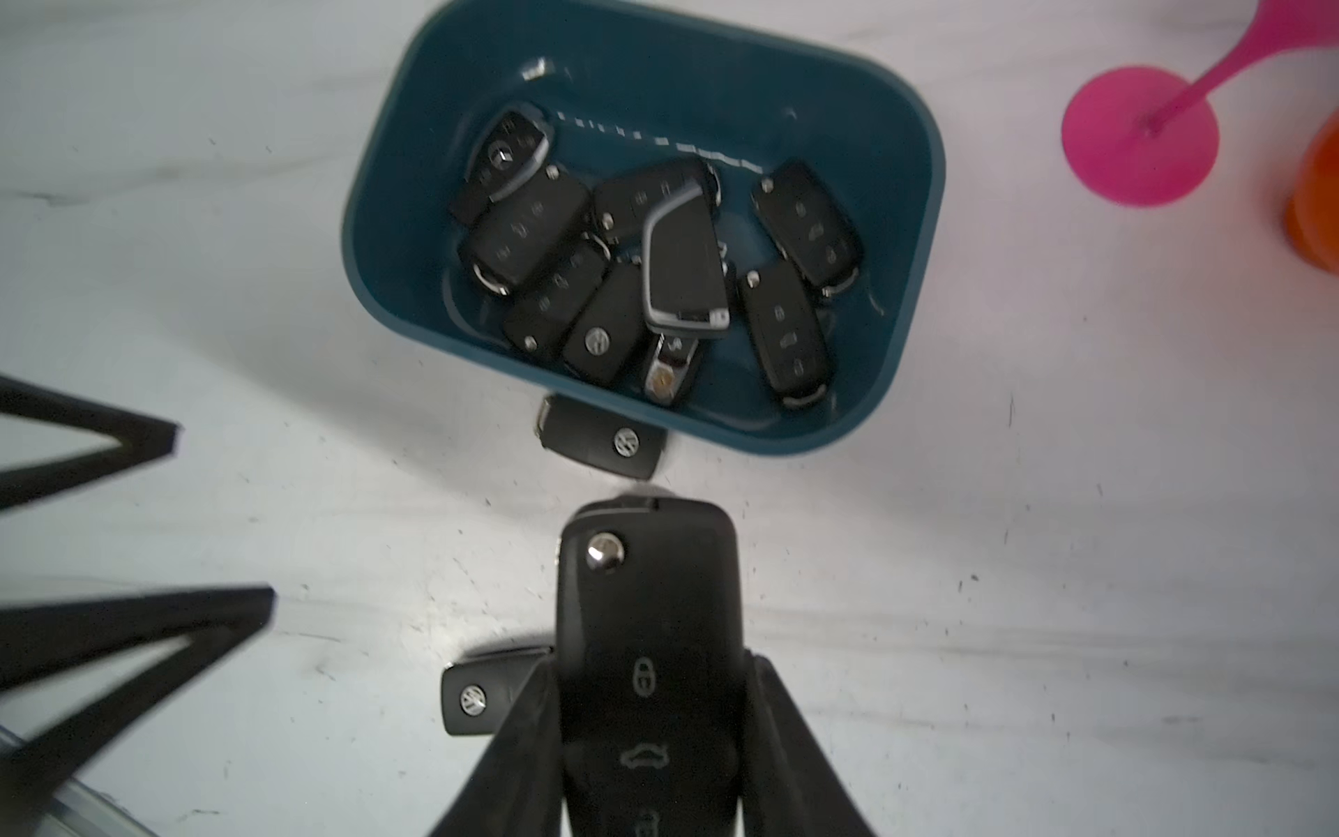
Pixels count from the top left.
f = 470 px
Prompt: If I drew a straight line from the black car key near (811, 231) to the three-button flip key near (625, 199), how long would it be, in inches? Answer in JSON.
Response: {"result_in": 3.9}

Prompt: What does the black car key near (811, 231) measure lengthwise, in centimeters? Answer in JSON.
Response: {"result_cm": 6.9}

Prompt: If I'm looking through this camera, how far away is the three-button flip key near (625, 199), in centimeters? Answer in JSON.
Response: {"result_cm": 25.0}

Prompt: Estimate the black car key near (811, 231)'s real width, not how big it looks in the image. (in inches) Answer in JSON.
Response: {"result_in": 1.4}

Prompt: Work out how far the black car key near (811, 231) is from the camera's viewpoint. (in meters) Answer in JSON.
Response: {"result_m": 0.242}

